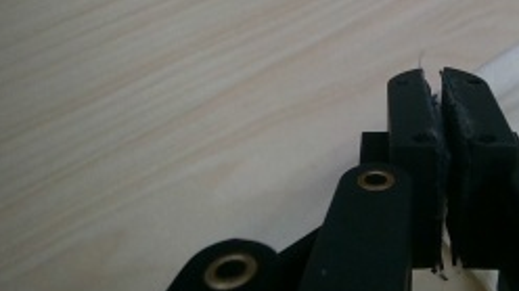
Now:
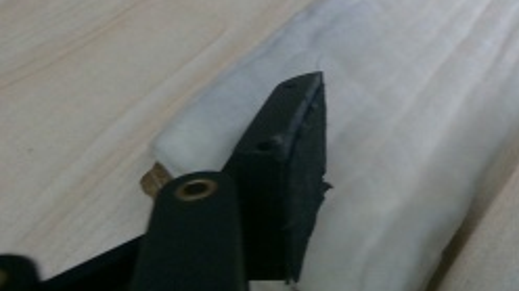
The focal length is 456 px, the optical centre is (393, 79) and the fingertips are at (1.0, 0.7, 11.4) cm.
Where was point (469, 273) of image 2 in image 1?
out of view
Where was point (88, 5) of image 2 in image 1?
[359, 61]
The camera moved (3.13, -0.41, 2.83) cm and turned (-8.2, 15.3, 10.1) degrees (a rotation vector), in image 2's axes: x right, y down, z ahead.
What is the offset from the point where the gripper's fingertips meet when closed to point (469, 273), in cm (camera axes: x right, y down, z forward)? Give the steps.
Same point in image 1: out of view, so can't triangulate
Estimated depth ≈ 11.9 cm
Right of the camera = (x - centre x) * depth / focal length = (469 - 393) * 11.9 / 456 = 2.0 cm
Down from the camera = (y - centre y) * depth / focal length = (273 - 79) * 11.9 / 456 = 5.1 cm
From the fingertips = (right, down, depth) - fingertips = (2.0, 5.1, 11.9) - (1.0, 0.7, 11.4) = (1.0, 4.4, 0.5) cm
Would the fingertips close on that exact spot? no
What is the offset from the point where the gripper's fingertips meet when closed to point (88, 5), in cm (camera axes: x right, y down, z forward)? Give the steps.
Same point in image 1: (359, 61)
Lens distortion: small
With the camera's turn undone = (359, 61) rotated by (8.2, -15.3, -10.1) degrees = (221, 10)
Parallax in x = 221 - 88 = 133 px
Pixels from centre = 221 - 393 = -172 px
Depth = (focal length * move right - pixels from centre * move ahead) / parallax = (456 * 3.13 - (-172) * 2.83) / 133 = (1427.28 - (-486.76)) / 133 = 1914.04 / 133 = 14.4 cm
Right of the camera = (x - centre x) * depth / focal length = (88 - 393) * 14.4 / 456 = -9.6 cm
Down from the camera = (y - centre y) * depth / focal length = (5 - 79) * 14.4 / 456 = -2.3 cm
From the fingertips = (right, down, depth) - fingertips = (-9.6, -2.3, 14.4) - (1.0, 0.7, 11.4) = (-10.6, -3.0, 3.0) cm
Would the fingertips close on that exact spot? no
